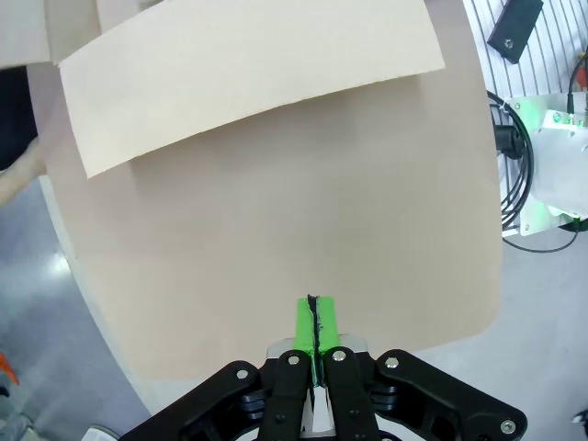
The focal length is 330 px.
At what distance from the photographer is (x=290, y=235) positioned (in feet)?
1.271

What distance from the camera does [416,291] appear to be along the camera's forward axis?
394 millimetres

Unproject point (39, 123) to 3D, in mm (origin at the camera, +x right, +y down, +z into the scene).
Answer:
(-373, -150, 375)

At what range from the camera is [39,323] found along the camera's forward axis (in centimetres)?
173.2

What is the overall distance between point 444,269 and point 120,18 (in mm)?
516

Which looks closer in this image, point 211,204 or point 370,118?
point 370,118

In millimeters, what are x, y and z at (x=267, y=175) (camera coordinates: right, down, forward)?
(-27, -55, 368)

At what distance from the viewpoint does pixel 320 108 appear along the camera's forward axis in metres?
0.340

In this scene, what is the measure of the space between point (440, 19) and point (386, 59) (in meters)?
0.158

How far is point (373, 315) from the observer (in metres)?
0.411

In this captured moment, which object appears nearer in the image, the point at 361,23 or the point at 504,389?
the point at 361,23

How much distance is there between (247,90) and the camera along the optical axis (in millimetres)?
237

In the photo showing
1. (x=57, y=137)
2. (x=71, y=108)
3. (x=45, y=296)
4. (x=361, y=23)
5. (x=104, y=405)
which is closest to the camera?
(x=361, y=23)

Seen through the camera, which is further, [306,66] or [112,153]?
[112,153]

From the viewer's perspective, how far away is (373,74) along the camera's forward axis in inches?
8.81

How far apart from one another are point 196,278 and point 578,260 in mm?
1262

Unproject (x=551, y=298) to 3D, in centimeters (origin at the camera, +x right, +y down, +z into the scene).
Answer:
(100.0, 28.2, 97.8)

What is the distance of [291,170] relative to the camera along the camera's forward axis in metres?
0.364

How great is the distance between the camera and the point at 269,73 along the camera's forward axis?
232mm

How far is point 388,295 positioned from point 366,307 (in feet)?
0.105

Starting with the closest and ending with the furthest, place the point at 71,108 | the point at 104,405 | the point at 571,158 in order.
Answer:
the point at 71,108
the point at 571,158
the point at 104,405

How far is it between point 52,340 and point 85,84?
7.475 ft

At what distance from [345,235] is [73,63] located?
0.350m
